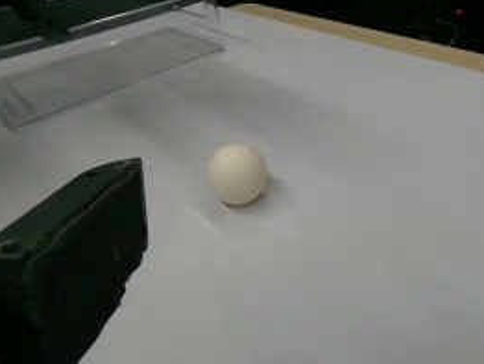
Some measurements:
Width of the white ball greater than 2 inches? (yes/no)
no
